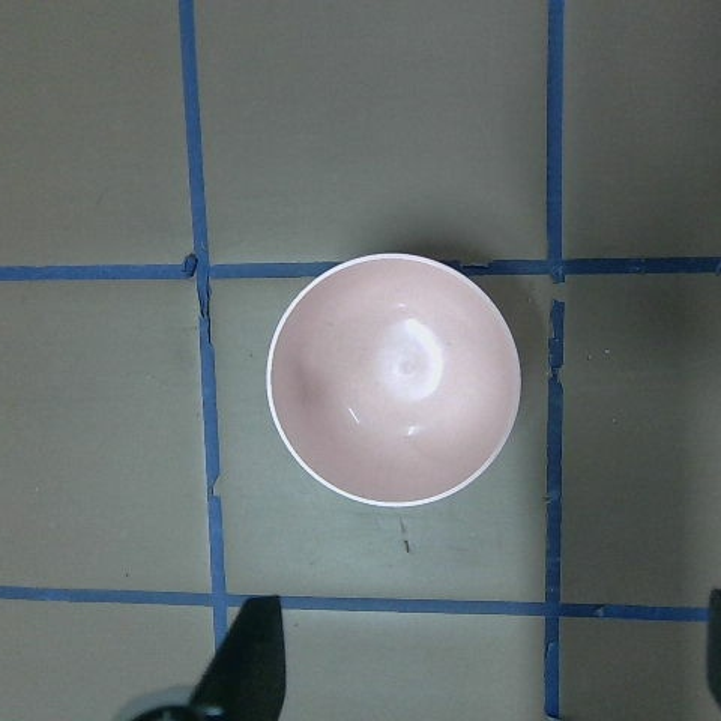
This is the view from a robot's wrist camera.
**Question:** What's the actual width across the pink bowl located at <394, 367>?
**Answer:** 15 centimetres.

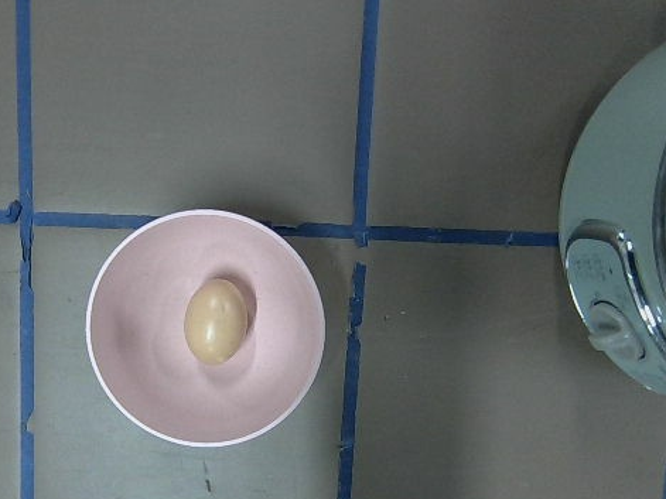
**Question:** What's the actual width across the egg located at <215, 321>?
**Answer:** 4 centimetres.

